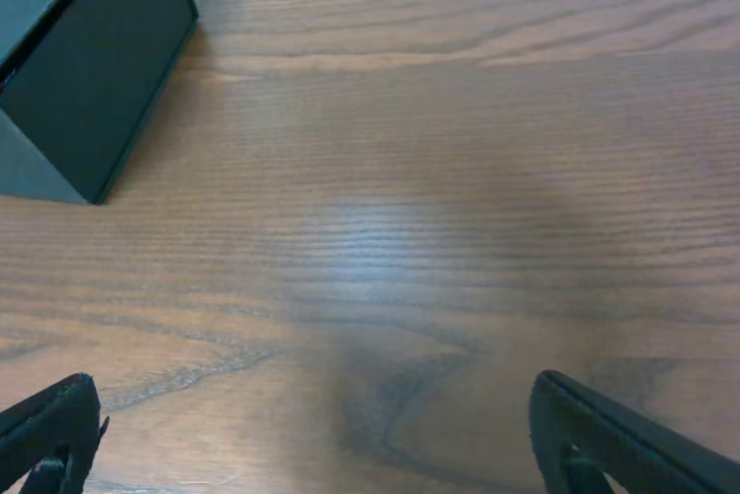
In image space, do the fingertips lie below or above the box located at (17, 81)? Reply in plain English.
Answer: In the picture, the fingertips are below the box located at (17, 81).
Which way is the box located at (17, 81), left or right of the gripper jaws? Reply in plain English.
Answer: Aligning the TCP with the box requires a shift to the left.
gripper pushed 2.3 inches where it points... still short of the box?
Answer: Yep.
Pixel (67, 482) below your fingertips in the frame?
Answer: Yep.
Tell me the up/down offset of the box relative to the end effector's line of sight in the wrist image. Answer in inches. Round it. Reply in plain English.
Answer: For the arm to point straight at the box, its up/down shift in the gripper's own frame is 2 inches up.
